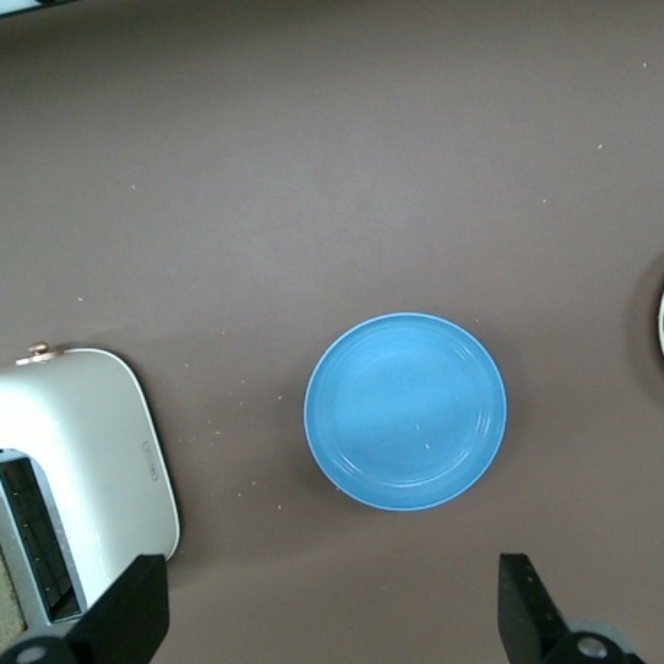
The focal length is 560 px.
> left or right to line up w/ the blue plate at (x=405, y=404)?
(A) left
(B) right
(B)
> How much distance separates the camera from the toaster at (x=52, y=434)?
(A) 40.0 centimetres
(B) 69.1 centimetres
(A)
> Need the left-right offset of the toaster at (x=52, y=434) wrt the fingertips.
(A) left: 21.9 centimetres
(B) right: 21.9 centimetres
(A)
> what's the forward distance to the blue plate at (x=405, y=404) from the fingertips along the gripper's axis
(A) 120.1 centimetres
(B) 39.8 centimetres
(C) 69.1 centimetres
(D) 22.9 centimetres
(B)
